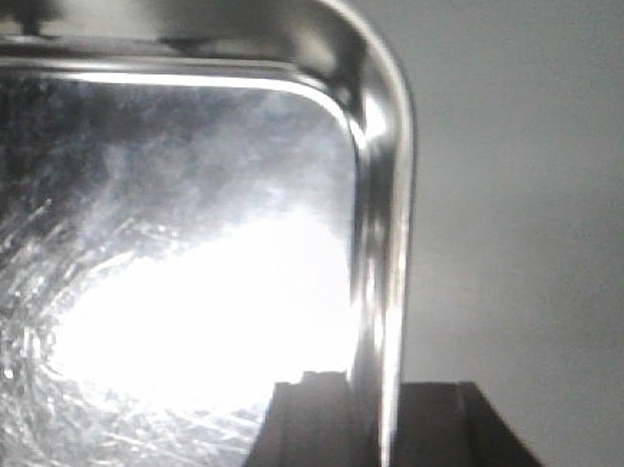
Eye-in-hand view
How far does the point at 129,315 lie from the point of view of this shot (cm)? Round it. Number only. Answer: 14
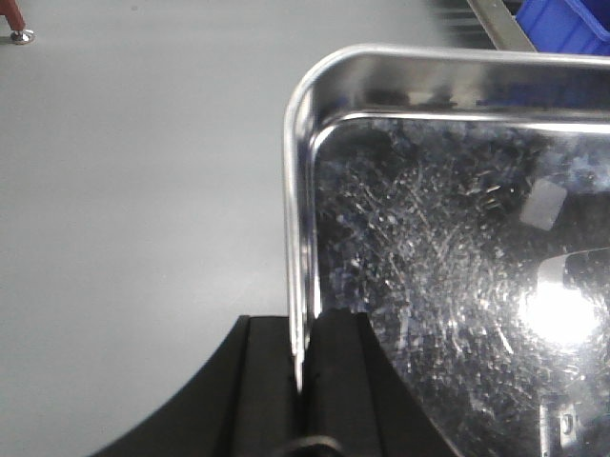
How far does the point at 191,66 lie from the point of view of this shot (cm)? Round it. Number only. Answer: 184
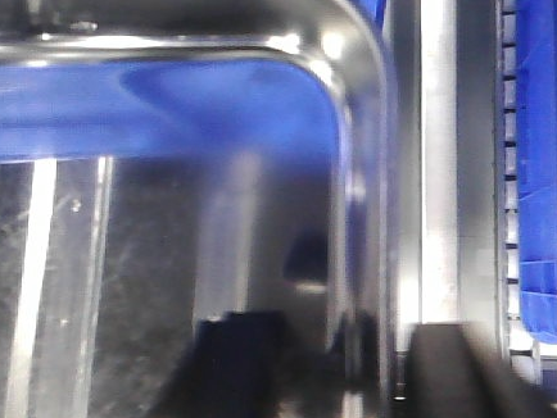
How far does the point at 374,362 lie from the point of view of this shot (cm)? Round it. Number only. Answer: 12
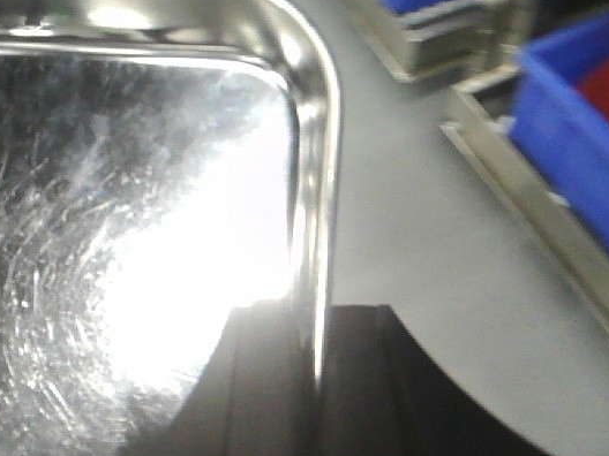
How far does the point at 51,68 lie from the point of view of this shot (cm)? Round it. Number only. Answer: 19
